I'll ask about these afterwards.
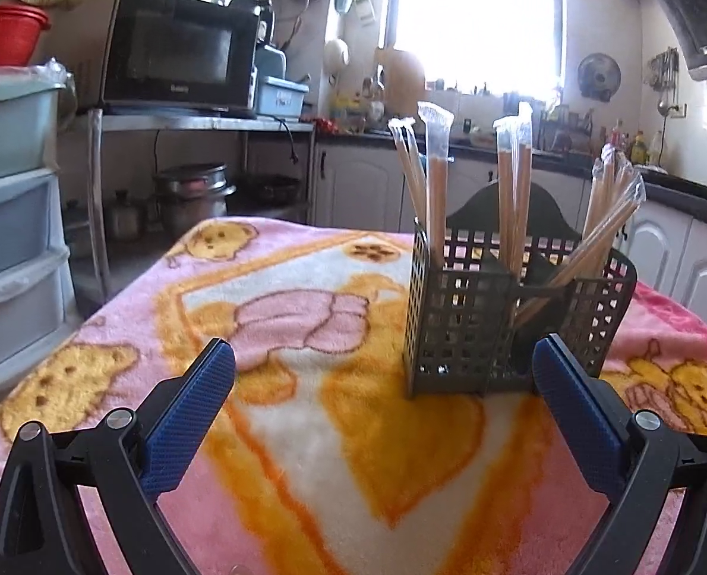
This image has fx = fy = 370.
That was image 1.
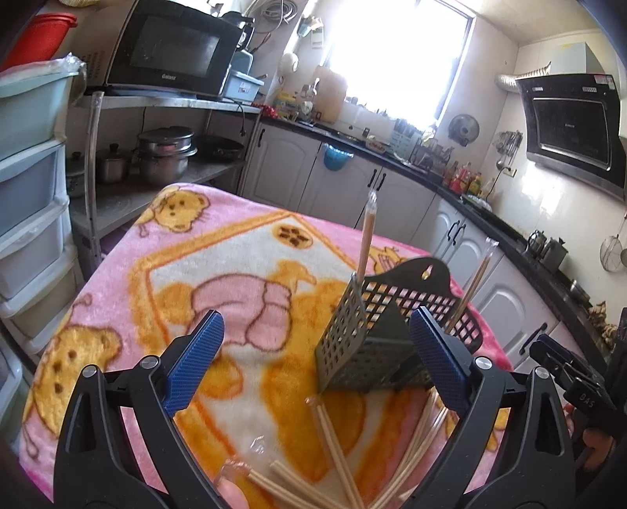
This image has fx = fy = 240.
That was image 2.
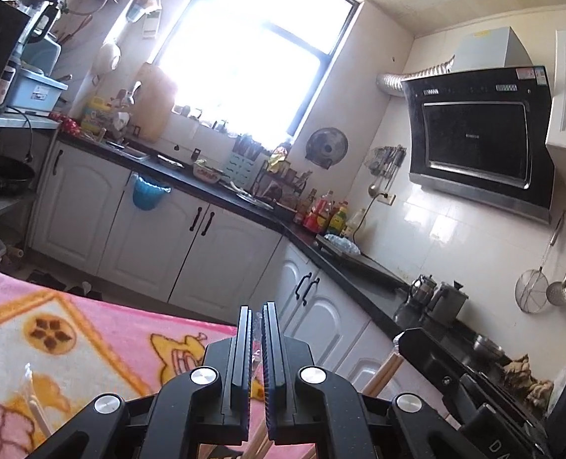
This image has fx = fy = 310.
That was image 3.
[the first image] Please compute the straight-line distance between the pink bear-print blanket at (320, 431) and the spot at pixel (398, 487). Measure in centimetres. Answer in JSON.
{"answer_cm": 6.7}

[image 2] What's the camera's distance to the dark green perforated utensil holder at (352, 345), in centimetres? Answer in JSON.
{"answer_cm": 20.0}

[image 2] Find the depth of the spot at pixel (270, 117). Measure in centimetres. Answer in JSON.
{"answer_cm": 134.9}

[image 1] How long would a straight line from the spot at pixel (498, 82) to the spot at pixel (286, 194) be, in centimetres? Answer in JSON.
{"answer_cm": 143.6}

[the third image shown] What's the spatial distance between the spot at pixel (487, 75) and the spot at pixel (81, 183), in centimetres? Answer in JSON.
{"answer_cm": 186.0}

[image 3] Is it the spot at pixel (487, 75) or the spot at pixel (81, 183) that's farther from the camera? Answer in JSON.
{"answer": "spot at pixel (81, 183)"}

